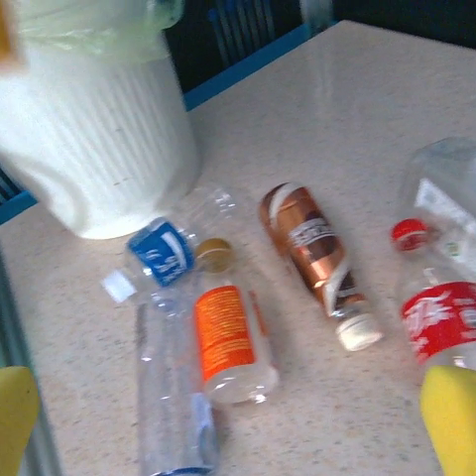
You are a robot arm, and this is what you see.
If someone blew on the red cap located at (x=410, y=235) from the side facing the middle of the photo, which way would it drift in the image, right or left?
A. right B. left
A. right

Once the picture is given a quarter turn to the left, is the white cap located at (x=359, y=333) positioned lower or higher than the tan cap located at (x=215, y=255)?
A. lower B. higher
B. higher

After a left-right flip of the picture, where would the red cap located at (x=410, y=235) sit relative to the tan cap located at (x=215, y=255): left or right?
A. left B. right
A. left

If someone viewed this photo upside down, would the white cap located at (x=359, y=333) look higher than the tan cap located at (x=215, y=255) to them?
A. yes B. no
A. yes

